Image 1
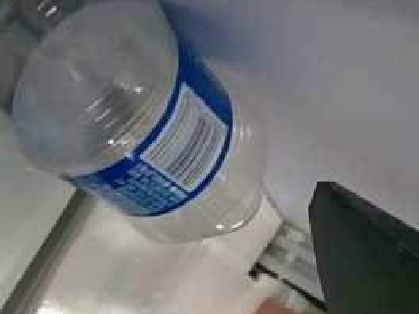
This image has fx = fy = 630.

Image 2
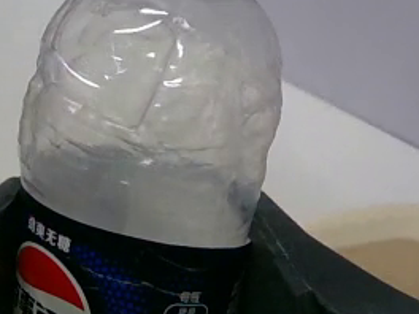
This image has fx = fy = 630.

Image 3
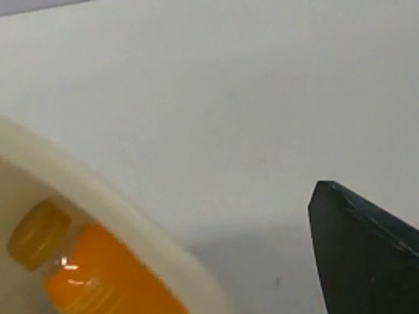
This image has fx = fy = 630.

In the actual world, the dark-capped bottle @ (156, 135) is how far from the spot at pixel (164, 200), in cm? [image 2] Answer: ~1.1 cm.
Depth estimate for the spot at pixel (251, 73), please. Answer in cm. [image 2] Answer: ~11.1 cm.
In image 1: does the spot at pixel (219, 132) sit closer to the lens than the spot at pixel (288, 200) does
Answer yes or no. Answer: Yes.
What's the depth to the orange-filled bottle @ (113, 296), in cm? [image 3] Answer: ~37.3 cm.
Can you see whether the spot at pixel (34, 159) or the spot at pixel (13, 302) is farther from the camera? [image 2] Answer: The spot at pixel (34, 159).
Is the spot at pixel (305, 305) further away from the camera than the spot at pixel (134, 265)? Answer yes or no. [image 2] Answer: No.
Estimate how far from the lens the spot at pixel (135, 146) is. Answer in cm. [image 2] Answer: ~10.4 cm.
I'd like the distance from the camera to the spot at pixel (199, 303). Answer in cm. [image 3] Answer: ~22.6 cm.
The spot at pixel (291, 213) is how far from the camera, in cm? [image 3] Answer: ~50.9 cm.
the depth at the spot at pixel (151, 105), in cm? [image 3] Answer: ~57.2 cm.
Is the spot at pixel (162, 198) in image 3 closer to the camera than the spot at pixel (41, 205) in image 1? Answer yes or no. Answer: No.
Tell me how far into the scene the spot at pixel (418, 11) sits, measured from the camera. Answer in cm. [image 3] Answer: ~55.0 cm.
